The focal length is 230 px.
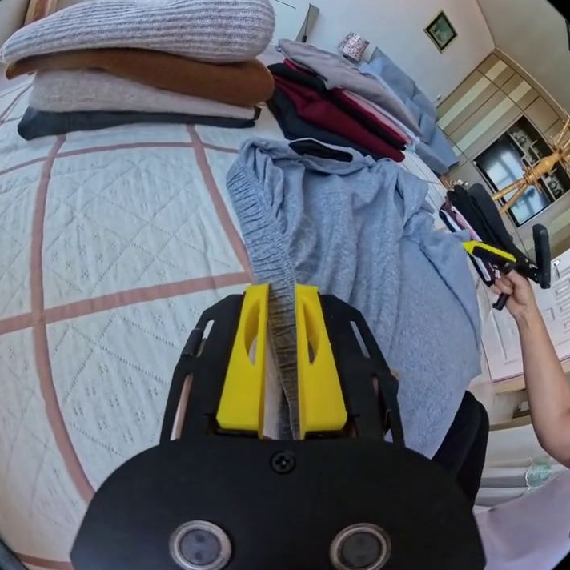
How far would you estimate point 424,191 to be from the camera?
42.9cm

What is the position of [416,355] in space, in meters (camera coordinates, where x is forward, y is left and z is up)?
(0.282, -0.190, -0.100)

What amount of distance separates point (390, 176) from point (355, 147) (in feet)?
0.43

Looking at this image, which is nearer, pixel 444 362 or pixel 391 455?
pixel 391 455

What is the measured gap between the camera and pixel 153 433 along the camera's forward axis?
126 millimetres

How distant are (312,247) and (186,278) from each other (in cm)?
13.7

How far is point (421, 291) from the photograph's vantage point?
0.34 m

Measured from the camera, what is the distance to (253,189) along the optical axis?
0.25 meters

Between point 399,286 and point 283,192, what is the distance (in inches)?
8.34

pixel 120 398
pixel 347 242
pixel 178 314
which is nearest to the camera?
pixel 120 398

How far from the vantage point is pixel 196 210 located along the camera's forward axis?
23.4 centimetres

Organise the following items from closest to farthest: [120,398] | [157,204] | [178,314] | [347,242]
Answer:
1. [120,398]
2. [178,314]
3. [157,204]
4. [347,242]

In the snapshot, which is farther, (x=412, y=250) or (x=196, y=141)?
(x=412, y=250)

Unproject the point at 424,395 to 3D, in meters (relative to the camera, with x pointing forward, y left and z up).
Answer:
(0.263, -0.202, -0.156)

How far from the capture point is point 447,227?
0.69 meters

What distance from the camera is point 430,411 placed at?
0.846 feet

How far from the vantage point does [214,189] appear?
0.849ft

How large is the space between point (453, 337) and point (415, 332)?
0.452 feet

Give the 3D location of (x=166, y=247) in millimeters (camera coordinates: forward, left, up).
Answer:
(200, 115, 37)

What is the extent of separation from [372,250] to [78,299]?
346mm

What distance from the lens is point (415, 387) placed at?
26.1cm

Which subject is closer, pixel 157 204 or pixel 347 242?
pixel 157 204

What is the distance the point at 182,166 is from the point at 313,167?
0.656 feet
